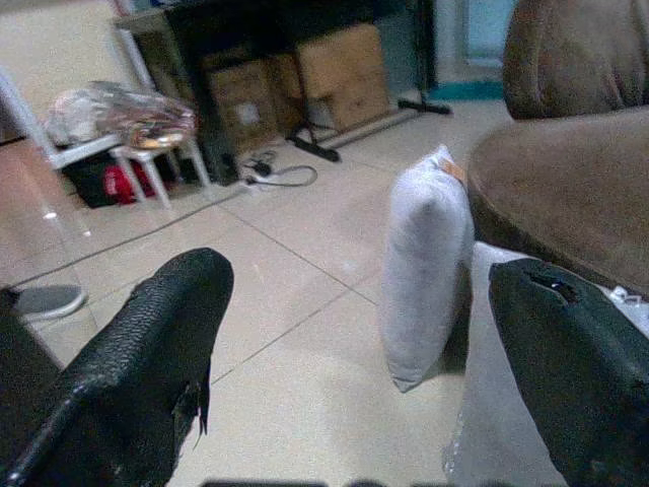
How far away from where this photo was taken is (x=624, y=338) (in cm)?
6.5

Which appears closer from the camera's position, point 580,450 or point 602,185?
point 580,450

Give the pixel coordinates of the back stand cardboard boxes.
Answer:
(346,66)

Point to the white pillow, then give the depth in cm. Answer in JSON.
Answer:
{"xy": [422, 264], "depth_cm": 66.2}

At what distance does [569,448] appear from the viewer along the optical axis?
0.072 metres

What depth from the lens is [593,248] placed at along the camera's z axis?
47.6cm

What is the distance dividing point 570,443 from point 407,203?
573mm

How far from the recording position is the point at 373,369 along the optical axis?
0.846 meters

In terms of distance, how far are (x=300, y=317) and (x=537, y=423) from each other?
94.4cm

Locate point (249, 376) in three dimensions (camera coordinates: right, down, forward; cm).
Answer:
(-16.8, 28.6, 88.6)

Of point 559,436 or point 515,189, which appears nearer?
point 559,436

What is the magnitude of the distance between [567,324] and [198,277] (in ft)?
0.225

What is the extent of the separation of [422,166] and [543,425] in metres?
0.683

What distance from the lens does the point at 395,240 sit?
67.6cm

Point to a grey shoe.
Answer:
(47, 300)

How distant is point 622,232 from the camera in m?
0.462

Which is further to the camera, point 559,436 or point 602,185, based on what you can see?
point 602,185

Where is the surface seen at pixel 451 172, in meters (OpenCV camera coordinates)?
(0.220, -0.127, 0.733)

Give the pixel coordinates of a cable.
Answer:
(313, 177)

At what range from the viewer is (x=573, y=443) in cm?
7.1

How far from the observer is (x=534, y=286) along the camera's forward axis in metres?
0.081
